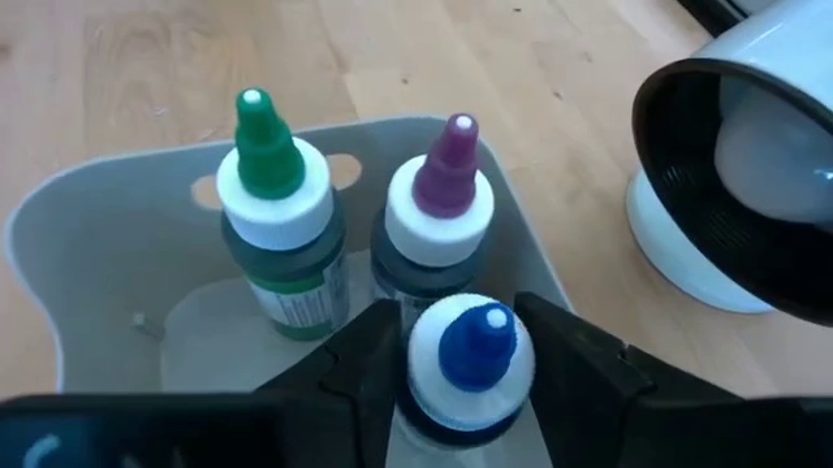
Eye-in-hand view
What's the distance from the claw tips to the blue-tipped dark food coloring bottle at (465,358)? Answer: It measures 3.3 centimetres.
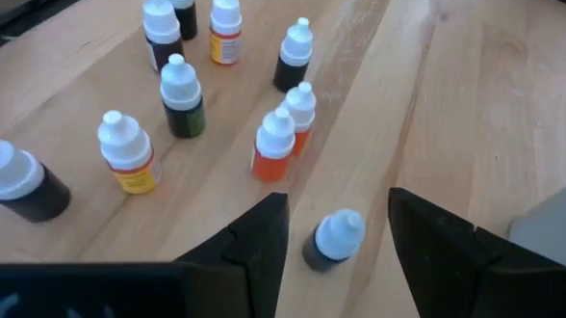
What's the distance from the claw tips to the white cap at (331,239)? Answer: It measures 2.0 centimetres.
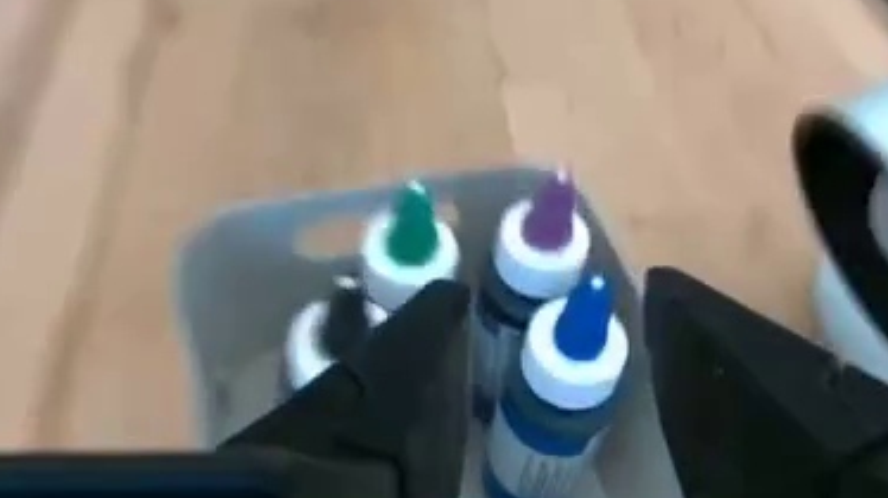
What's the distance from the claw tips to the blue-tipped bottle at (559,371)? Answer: It measures 9.6 centimetres.
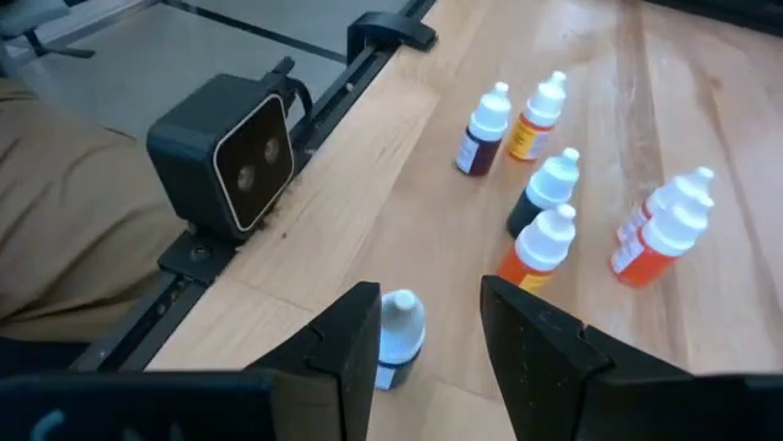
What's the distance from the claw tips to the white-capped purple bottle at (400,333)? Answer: It measures 1.5 centimetres.
